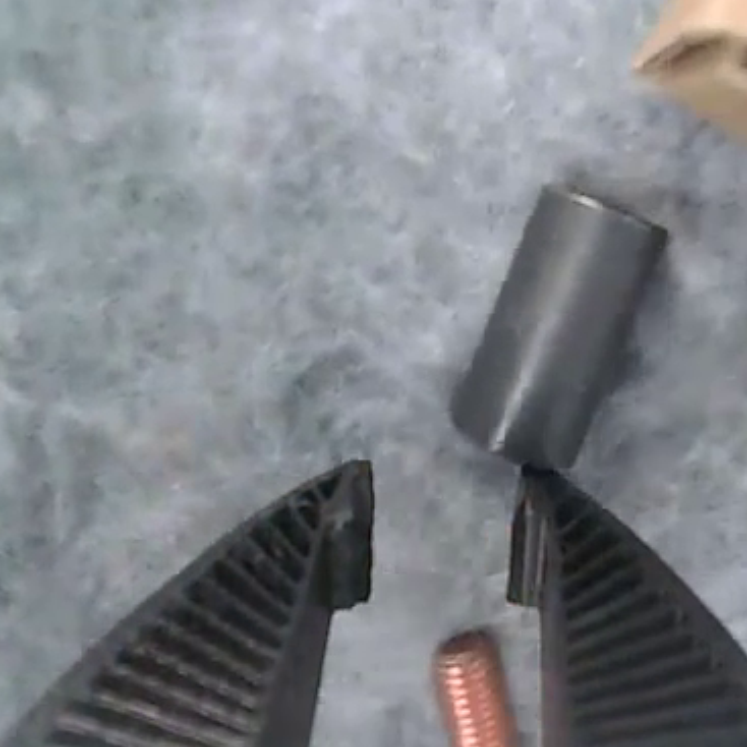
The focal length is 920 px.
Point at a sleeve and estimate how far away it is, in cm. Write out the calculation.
Position in the image: (560, 326)
Edge pixels: (504, 456), (613, 202)
Apparent span = √((613 - 504)² + (456 - 202)²) = 276 px
Actual span ≈ 3.9 cm
Distance = focal length × actual span / apparent span = 920 × 3.9 / 276 = 13.0 cm
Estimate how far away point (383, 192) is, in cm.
13.7
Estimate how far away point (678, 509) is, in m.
0.14
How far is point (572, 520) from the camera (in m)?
0.12
